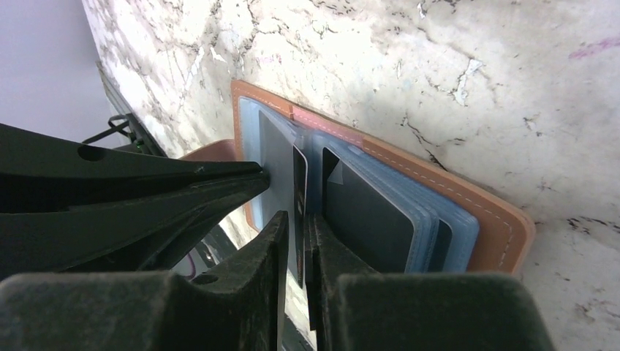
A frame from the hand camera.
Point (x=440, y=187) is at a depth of 9.4 centimetres.
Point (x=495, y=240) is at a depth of 8.4 centimetres.
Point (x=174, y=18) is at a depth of 22.2 centimetres.
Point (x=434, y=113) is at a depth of 9.2 centimetres.
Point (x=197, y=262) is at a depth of 47.0 centimetres.
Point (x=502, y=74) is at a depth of 7.4 centimetres.
